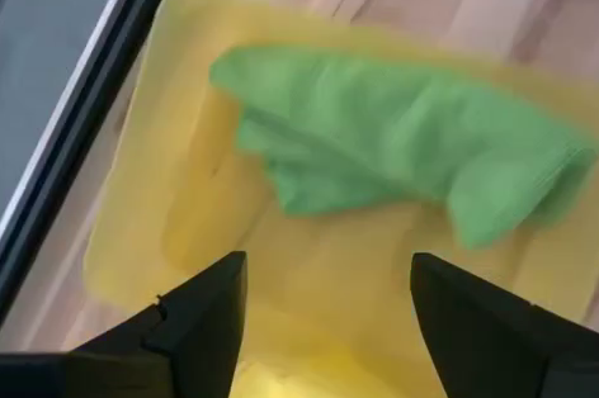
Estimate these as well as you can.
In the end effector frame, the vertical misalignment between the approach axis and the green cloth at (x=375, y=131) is 0.012 metres up.
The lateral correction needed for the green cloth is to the right.
